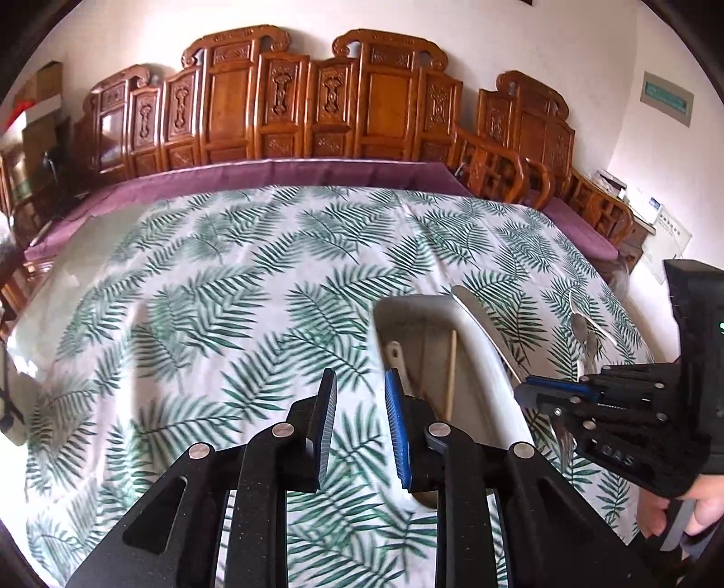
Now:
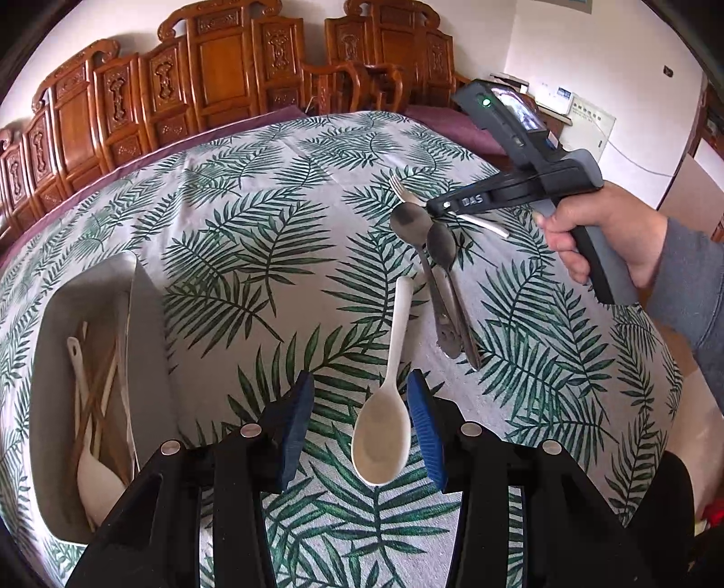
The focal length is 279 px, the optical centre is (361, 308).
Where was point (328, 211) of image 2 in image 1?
[537, 305]
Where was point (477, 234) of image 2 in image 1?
[603, 340]
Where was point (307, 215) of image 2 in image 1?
[528, 304]
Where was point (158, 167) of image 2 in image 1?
[371, 196]
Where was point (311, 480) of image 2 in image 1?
[551, 451]
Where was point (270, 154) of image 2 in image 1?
[480, 234]
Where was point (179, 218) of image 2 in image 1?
[438, 269]
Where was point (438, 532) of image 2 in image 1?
[589, 483]
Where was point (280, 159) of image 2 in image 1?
[490, 243]
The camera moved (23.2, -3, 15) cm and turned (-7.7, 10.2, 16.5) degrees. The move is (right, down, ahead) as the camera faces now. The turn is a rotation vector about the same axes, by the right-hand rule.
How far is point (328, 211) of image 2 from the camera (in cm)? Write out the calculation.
Same point in image 1: (537, 305)
Lens distortion: too large to triangulate
Estimated depth: about 28.0 cm
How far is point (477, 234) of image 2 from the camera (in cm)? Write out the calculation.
Same point in image 1: (603, 340)
Lens distortion: too large to triangulate
Estimated depth: about 27.6 cm
